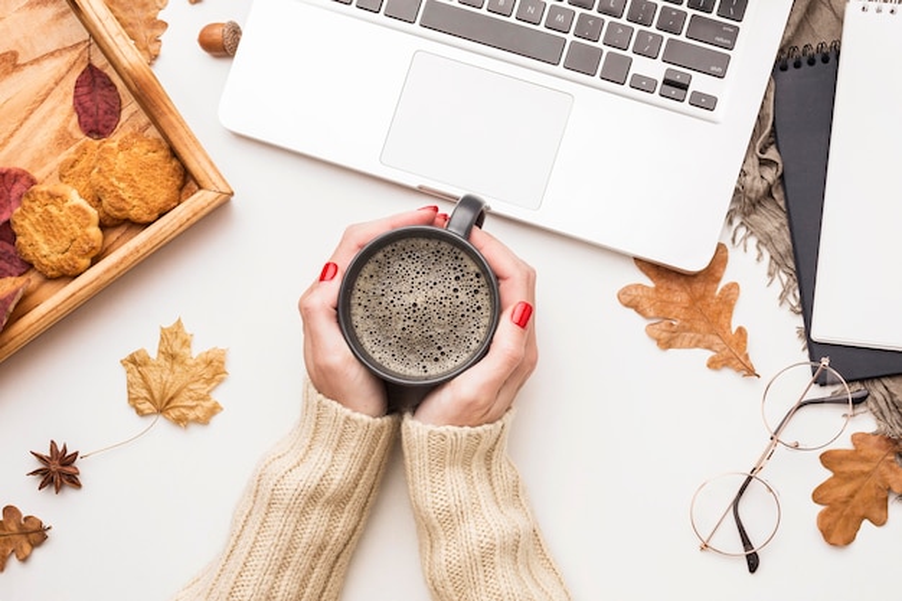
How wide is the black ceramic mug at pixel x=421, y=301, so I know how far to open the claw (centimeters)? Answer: 9.5
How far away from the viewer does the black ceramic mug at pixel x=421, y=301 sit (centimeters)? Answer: 79.1
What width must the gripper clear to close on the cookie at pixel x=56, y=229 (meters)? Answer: 0.062
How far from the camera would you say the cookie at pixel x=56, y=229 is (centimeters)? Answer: 84.1
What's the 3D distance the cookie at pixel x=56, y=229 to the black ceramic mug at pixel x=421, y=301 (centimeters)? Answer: 24.1
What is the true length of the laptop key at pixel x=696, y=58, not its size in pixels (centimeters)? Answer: 4.0
